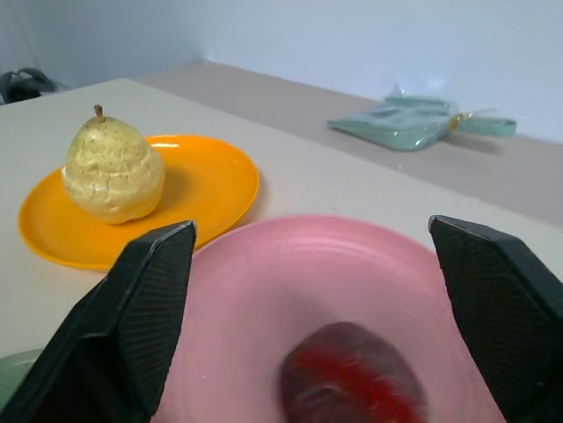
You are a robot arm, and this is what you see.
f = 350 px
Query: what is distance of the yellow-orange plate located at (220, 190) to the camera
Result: Looks like 31.9 cm.
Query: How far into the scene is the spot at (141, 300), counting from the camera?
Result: Estimated at 6.4 cm.
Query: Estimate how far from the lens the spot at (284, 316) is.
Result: I'd estimate 21.0 cm.
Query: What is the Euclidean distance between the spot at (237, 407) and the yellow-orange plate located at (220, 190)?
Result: Best guess: 19.2 cm.
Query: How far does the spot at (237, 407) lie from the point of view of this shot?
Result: 16.7 cm.
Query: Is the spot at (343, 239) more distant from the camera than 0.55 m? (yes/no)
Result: No
